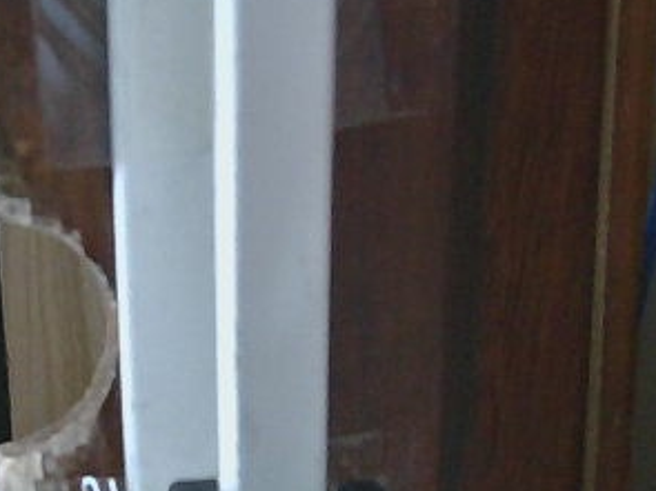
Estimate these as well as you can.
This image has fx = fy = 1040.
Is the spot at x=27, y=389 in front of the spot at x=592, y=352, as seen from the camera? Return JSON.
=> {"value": true}
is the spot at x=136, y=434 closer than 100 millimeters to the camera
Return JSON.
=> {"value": false}
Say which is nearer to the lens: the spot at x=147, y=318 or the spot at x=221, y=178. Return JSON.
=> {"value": "spot at x=221, y=178"}
